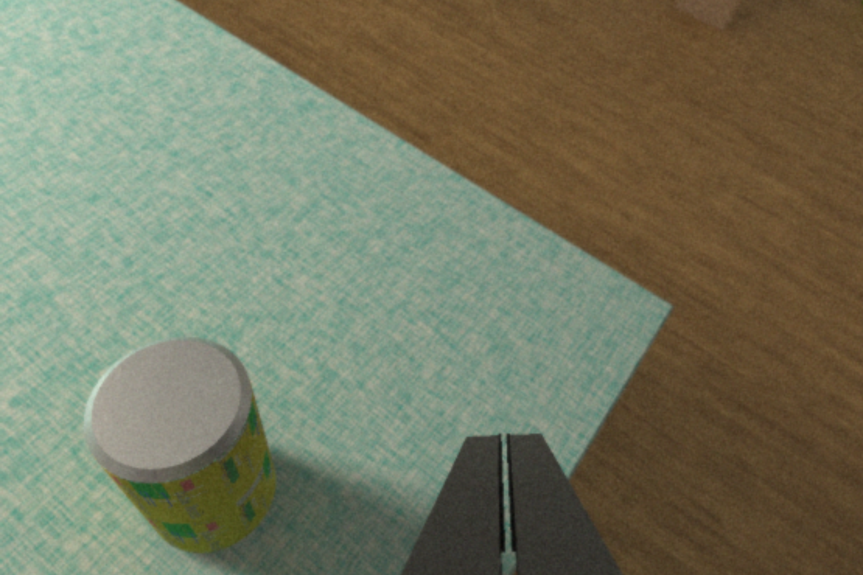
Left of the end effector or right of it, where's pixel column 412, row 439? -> left
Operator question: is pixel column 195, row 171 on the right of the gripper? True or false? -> False
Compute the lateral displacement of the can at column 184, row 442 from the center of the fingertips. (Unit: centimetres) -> left 12.9
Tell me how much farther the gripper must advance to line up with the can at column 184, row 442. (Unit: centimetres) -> 12.5
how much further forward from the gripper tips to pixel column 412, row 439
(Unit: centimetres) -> 25.8
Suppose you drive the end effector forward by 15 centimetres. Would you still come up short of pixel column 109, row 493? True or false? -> True
